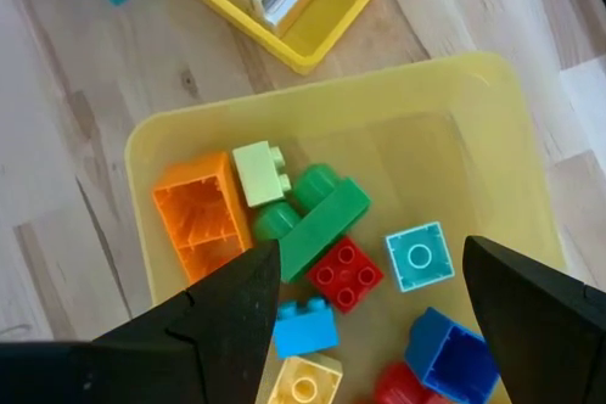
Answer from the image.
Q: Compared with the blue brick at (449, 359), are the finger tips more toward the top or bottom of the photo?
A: top
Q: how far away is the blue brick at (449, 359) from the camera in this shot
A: around 196 millimeters
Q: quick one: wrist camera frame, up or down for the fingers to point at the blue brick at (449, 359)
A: down
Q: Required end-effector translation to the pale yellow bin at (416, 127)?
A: 36 millimeters to the right, then 7 millimeters up, then 155 millimeters forward
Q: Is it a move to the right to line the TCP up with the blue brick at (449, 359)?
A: yes
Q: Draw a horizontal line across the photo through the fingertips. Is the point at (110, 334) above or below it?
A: below
